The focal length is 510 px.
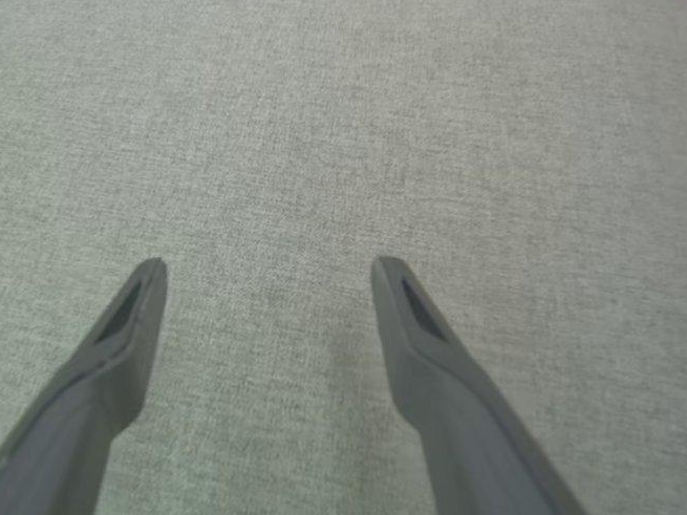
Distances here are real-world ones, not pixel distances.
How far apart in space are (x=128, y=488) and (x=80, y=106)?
140 millimetres

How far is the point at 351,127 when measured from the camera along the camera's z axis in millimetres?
188

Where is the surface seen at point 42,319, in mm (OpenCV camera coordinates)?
(-89, 19, 140)

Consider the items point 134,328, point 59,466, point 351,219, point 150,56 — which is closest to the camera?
point 59,466

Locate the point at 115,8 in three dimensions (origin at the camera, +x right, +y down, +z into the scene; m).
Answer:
(-0.106, -0.117, 0.225)

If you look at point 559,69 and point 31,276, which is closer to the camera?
point 31,276

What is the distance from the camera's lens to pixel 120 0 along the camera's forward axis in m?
0.230

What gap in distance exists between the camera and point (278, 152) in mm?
179

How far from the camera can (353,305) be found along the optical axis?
5.98 inches

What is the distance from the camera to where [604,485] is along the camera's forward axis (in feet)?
0.444

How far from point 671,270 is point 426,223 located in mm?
74

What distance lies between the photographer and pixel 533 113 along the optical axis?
0.653 ft

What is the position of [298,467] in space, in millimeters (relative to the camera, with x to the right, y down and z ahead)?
(-12, 54, 130)

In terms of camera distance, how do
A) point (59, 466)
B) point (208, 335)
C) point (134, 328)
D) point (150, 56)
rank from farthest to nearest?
1. point (150, 56)
2. point (208, 335)
3. point (134, 328)
4. point (59, 466)

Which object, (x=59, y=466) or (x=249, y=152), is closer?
(x=59, y=466)

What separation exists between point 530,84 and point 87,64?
0.178 meters

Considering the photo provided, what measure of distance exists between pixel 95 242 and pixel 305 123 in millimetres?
85

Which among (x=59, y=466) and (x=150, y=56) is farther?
(x=150, y=56)

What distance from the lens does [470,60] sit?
8.49 inches

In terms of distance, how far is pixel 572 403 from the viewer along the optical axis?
0.144 m

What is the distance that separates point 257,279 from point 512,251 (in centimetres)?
7.8

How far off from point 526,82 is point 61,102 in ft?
0.593

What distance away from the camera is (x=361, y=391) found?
14.0 cm
